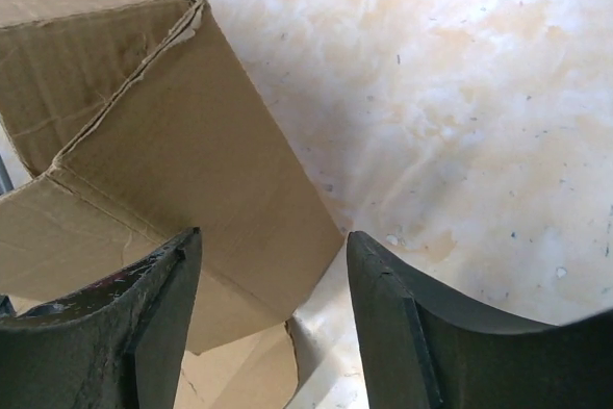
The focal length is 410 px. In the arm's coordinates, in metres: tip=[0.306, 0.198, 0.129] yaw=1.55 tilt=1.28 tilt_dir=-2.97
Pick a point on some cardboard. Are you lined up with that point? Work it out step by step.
Cardboard: pixel (145, 134)
Going straight down, the gripper lands at: (376, 279)
Gap right in the image ≈ -0.014 m
Gap up in the image ≈ 0.026 m
Image right, in the arm's axes = (cos(yaw), sin(yaw)) = (cos(1.55), sin(1.55)) = (0.021, 1.000)
Image up, in the arm's axes = (-sin(yaw), cos(yaw)) = (-1.000, 0.021)
Move = gap right × image right + gap up × image up = -0.014 × (0.021, 1.000) + 0.026 × (-1.000, 0.021) = (-0.026, -0.013) m
Goal = tip + move = (0.306, 0.198) + (-0.026, -0.013) = (0.280, 0.185) m
Distance to move = √((-0.026)² + (-0.013)²) = 0.029 m
Lined up (within 0.02 m)? 0.029 ≥ 0.02, so no
